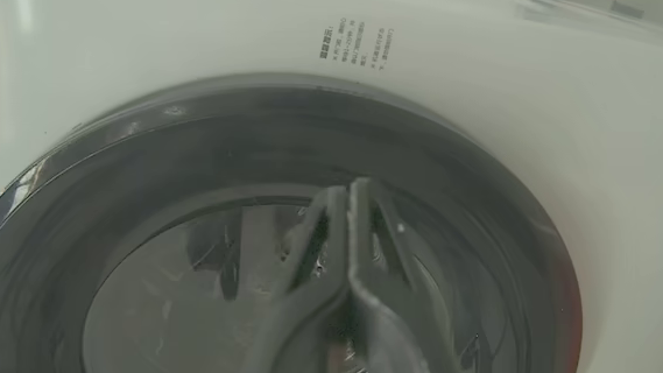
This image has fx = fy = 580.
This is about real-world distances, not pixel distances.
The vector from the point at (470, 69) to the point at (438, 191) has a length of 8.1 cm.
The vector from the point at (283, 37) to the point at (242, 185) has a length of 9.8 cm.
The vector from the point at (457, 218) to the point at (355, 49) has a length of 12.8 cm.
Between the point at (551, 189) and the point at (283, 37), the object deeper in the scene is the point at (551, 189).
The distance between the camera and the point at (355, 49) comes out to 35.5 cm.
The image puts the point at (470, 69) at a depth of 36.3 cm.
